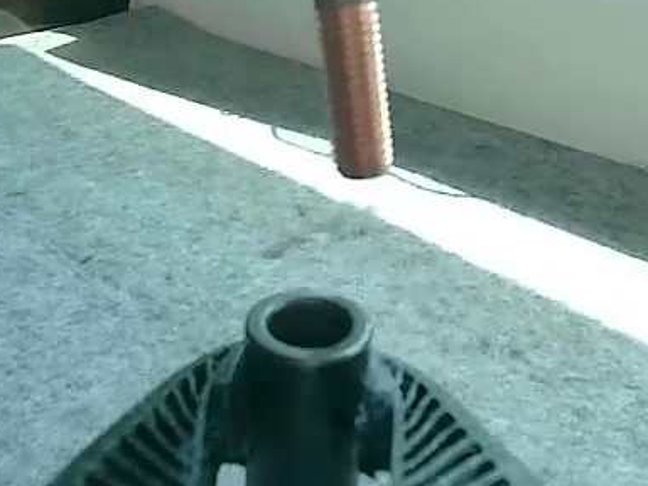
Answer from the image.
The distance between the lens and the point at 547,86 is 50.5 cm.
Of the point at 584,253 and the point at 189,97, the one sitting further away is the point at 189,97.
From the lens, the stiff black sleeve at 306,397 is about 10.9 cm away.
